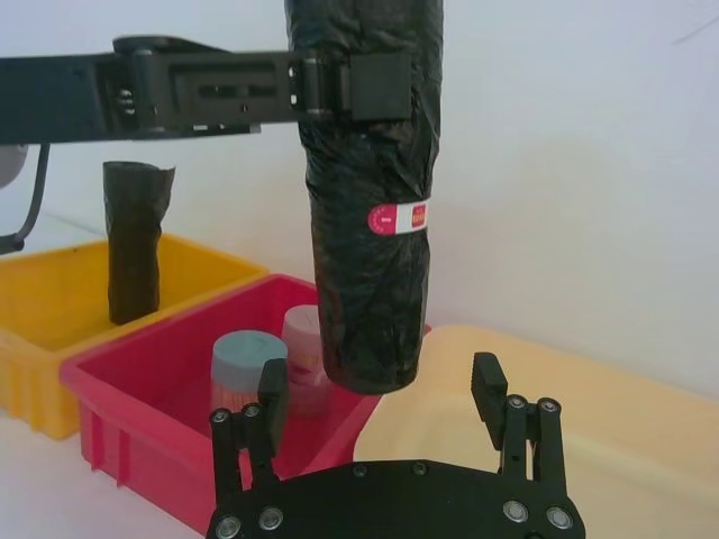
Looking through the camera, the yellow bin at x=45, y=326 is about 41.0 centimetres away.
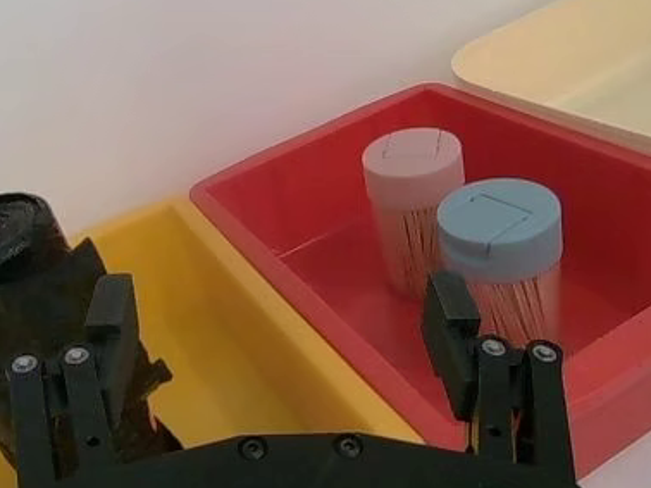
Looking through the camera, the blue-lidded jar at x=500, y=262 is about 28.9 centimetres away.
